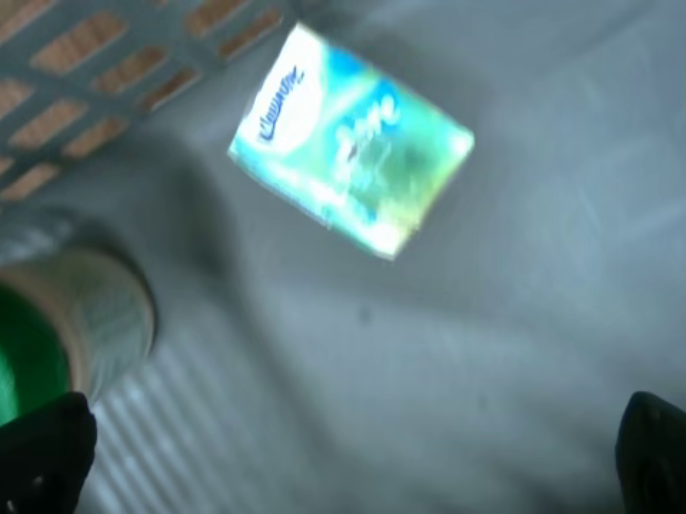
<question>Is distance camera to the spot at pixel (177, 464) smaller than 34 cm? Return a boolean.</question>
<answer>True</answer>
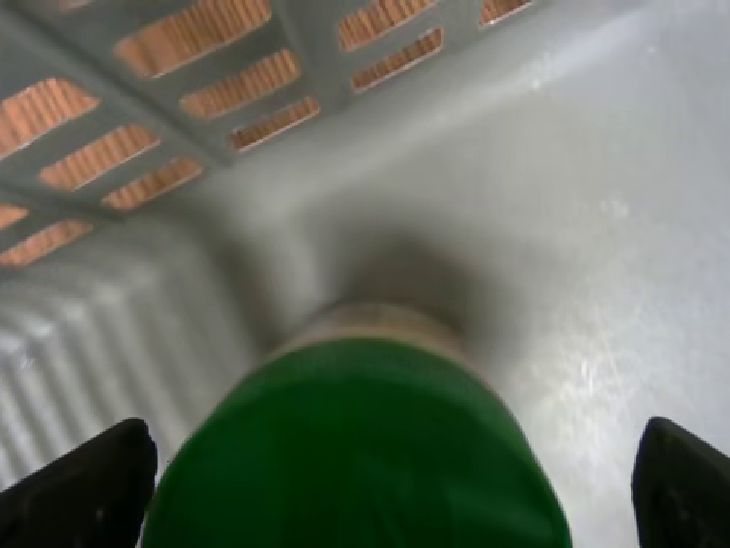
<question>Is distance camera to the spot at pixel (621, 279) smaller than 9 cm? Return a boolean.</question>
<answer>False</answer>
